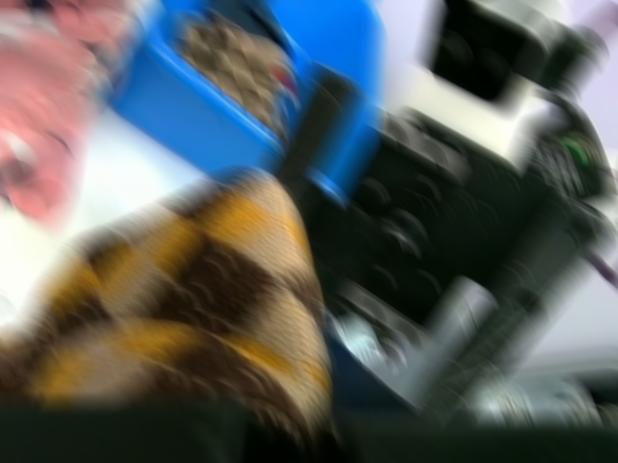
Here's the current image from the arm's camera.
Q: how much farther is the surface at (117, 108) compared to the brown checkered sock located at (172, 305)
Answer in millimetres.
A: 380 mm
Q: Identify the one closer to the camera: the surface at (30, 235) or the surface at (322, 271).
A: The surface at (322, 271)
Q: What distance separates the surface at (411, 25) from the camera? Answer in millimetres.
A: 942 mm
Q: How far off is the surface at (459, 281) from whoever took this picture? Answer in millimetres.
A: 216 mm
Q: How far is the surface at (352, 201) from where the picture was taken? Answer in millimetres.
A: 233 mm
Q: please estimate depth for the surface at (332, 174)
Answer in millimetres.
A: 596 mm
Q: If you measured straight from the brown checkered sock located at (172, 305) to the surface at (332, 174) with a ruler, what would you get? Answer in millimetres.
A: 516 mm
